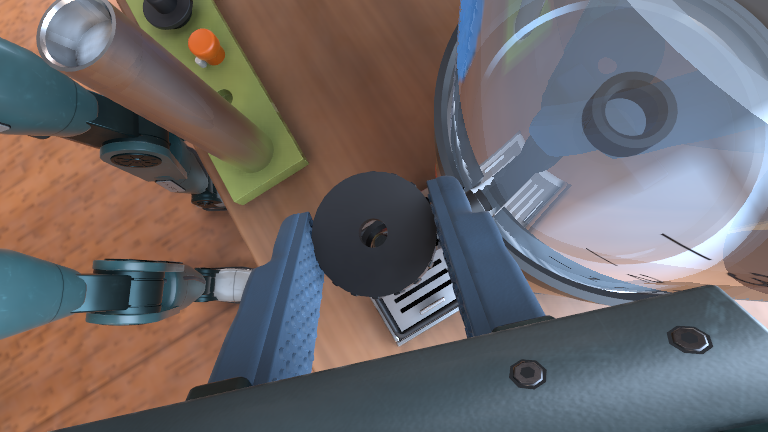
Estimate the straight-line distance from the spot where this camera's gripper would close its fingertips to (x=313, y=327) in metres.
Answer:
0.046

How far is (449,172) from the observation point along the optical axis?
0.216 m

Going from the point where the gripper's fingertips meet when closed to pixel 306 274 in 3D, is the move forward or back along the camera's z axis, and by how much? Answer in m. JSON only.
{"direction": "back", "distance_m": 0.027}

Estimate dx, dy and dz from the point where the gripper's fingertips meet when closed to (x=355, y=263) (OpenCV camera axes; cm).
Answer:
(-0.6, 1.4, -1.4)

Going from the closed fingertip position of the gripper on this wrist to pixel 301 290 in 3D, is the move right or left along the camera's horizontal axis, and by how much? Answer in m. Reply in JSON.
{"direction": "left", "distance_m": 0.020}

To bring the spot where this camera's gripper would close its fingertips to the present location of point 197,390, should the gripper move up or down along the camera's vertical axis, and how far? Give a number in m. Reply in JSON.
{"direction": "down", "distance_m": 0.032}

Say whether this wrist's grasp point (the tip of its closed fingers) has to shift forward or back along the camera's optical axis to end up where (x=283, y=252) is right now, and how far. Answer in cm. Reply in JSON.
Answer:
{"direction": "back", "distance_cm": 2.5}

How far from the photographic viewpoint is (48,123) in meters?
0.559

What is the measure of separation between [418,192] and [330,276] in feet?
0.129

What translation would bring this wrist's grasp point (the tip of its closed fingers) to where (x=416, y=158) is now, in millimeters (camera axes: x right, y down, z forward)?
(35, -58, 268)

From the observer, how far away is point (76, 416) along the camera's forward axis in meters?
1.175

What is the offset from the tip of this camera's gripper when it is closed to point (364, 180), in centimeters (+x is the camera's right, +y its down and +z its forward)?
(-0.3, -1.3, -1.1)

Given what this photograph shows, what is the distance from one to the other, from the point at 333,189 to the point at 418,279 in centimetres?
4.1

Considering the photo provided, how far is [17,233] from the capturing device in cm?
127.7

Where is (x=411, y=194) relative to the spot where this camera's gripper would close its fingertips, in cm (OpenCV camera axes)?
(1.2, -0.8, -1.3)

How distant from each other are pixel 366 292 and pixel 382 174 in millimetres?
39

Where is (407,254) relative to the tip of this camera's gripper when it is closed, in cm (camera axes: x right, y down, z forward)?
(1.1, 1.1, -1.6)

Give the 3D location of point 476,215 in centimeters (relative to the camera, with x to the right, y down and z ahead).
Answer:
(2.5, 0.0, 11.7)

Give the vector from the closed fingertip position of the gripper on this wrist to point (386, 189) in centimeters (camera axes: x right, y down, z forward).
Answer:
(0.4, -1.0, -1.2)

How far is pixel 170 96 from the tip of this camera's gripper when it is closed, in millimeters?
185
